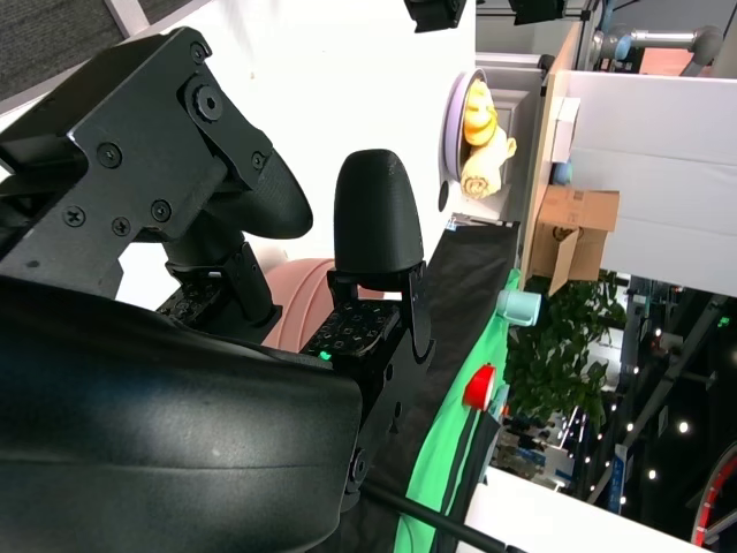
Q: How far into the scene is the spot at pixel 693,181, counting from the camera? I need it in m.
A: About 1.801 meters.
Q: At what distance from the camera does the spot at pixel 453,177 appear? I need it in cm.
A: About 75.8 centimeters.
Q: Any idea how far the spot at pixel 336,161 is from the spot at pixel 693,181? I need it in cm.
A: About 191.5 centimeters.
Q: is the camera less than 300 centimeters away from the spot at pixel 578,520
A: Yes.
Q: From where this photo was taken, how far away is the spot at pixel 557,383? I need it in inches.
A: About 139.4 inches.
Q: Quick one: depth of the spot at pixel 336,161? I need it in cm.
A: About 44.8 centimeters.
